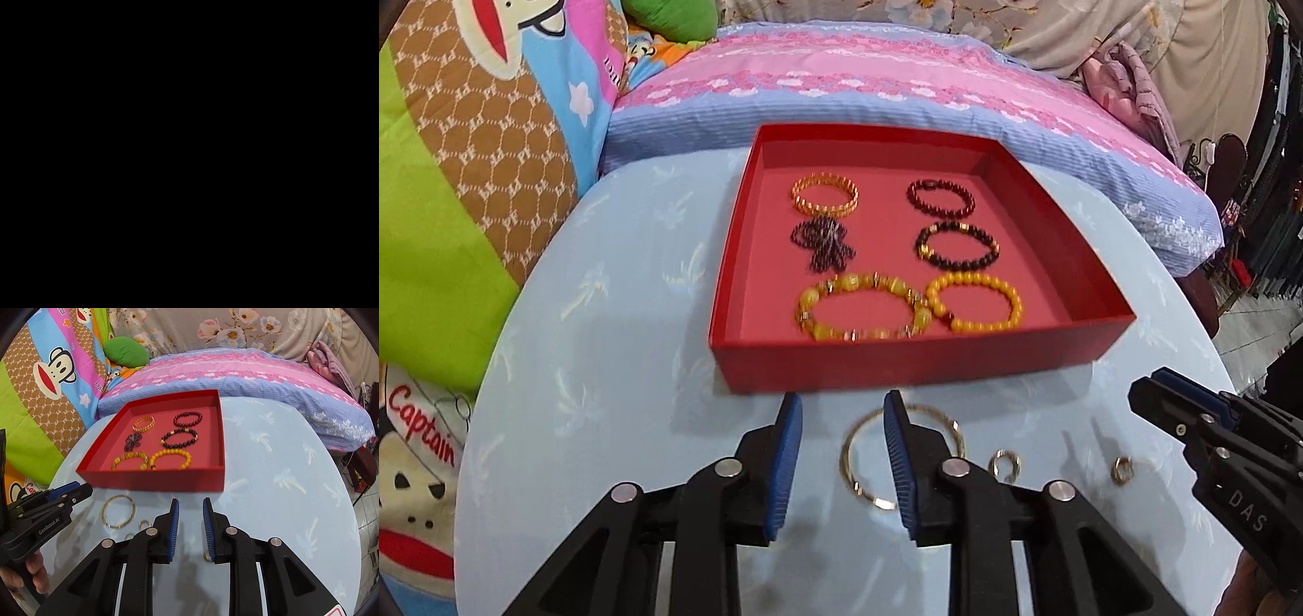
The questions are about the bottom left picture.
[request] I want to know how far point (163, 404) is from the round table at pixel (284, 486). [inches]
[reply] Approximately 12.6 inches
[request] What's the z-distance of the round table at pixel (284, 486) from the camera? [inches]
[reply] Approximately 6.9 inches
[request] Which has the larger depth value, point (257, 364) or point (97, 515)?
[reply] Point (257, 364)
[request] Depth reading at the red tray at pixel (152, 482)? [inches]
[reply] Approximately 7.3 inches
